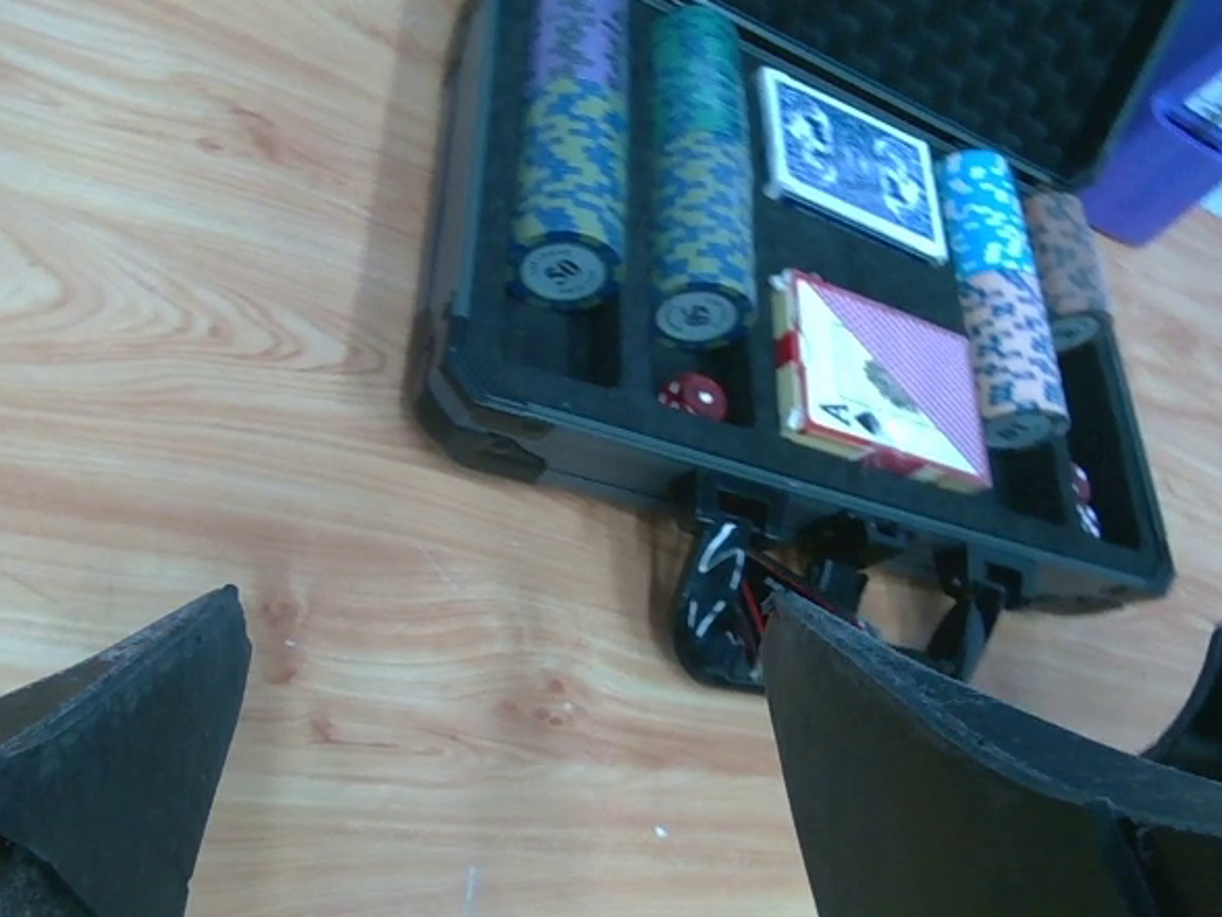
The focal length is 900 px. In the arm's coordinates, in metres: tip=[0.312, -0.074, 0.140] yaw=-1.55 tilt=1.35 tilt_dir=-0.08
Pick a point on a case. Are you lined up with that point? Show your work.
Case: at (1006, 77)
Where the gripper would land, going straight down: (323, 745)
Gap right in the picture ≈ 0.290 m
Gap up in the picture ≈ 0.334 m
Picture right, in the arm's axes = (cos(yaw), sin(yaw)) = (cos(-1.55), sin(-1.55)) = (0.021, -1.000)
Picture up, in the arm's axes = (-sin(yaw), cos(yaw)) = (1.000, 0.021)
Move = gap right · picture right + gap up · picture up = 0.290 · (0.021, -1.000) + 0.334 · (1.000, 0.021) = (0.340, -0.283) m
New position = tip + move = (0.312, -0.074) + (0.340, -0.283) = (0.652, -0.357) m
Length of the move = √(0.340² + (-0.283)²) = 0.442 m
Lined up (within 0.02 m)? 0.442 ≥ 0.02, so no
